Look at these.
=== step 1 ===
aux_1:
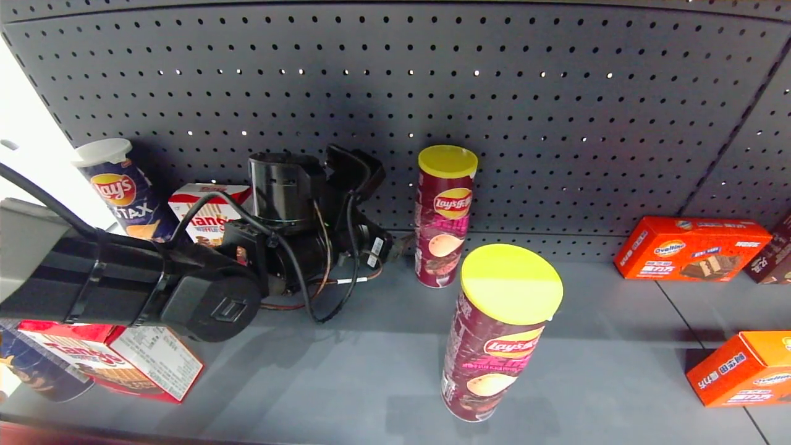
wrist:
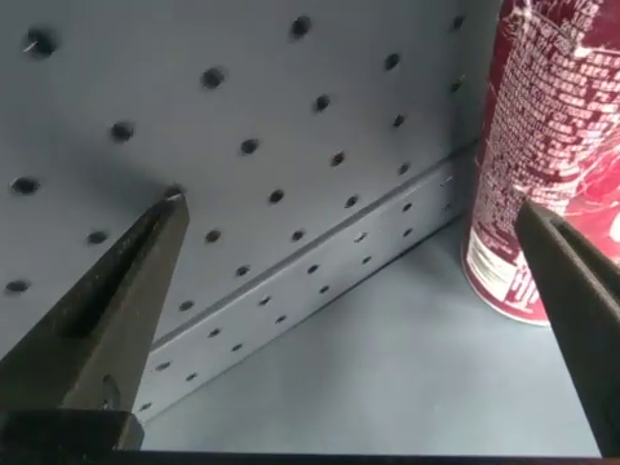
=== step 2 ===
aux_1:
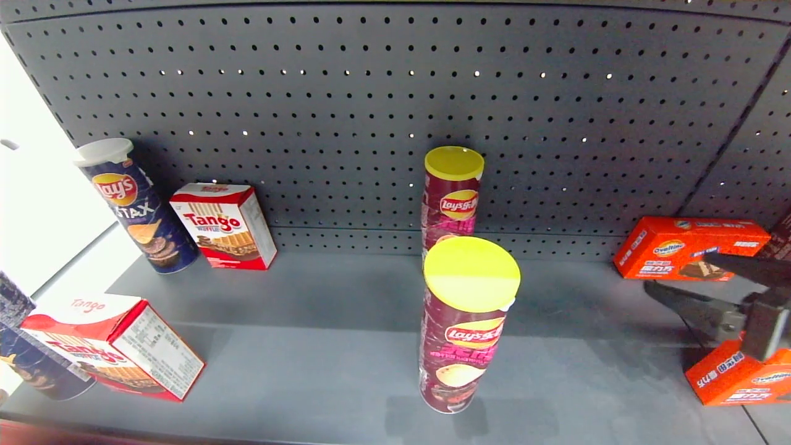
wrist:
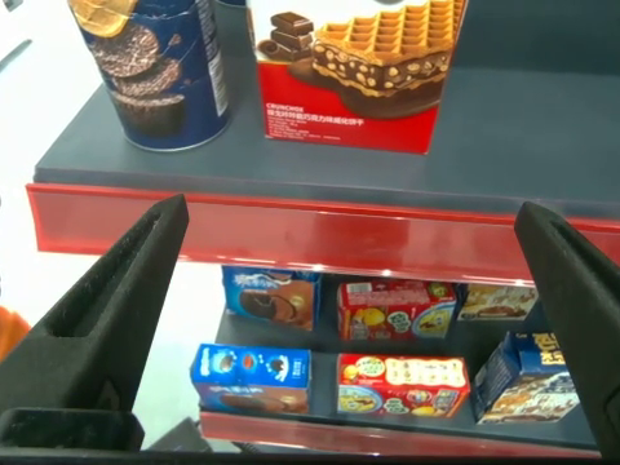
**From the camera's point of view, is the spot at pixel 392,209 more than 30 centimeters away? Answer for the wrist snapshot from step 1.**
No

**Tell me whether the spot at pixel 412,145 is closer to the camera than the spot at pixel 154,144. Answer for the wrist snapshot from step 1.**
No

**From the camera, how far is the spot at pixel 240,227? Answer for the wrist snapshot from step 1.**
14.1 centimeters

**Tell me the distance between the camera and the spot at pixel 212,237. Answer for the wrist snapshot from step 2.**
22.8 centimeters

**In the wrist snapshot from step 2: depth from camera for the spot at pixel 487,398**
48.0 centimeters

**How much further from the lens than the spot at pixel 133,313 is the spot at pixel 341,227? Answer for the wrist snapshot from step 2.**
12.6 centimeters

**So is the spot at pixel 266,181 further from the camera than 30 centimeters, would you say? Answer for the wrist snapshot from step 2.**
No

